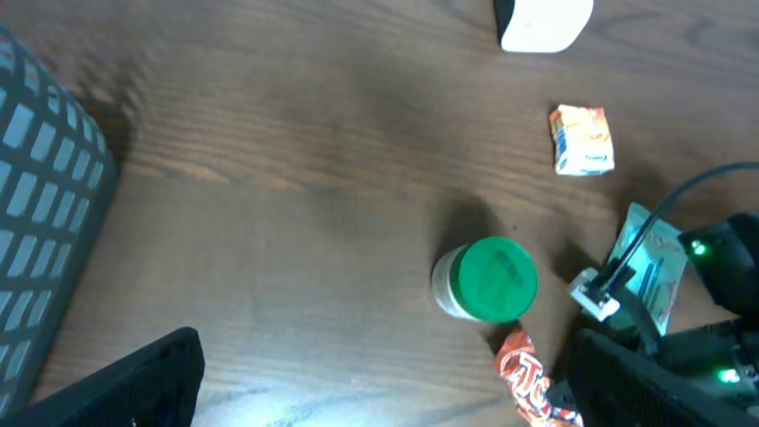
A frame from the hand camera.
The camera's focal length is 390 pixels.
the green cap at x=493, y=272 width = 7 centimetres
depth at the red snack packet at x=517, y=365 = 35 centimetres
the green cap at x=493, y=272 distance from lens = 29 centimetres
